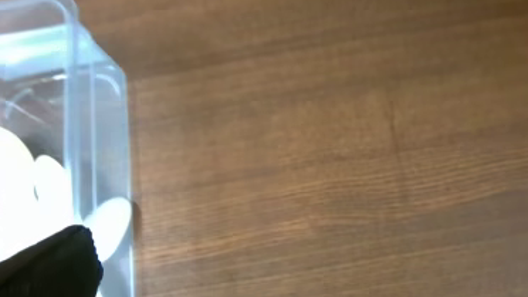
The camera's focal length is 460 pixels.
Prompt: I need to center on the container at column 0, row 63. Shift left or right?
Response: left

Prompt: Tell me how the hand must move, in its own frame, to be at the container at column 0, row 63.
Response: 25.6 cm left, 6.6 cm down, 26.3 cm forward

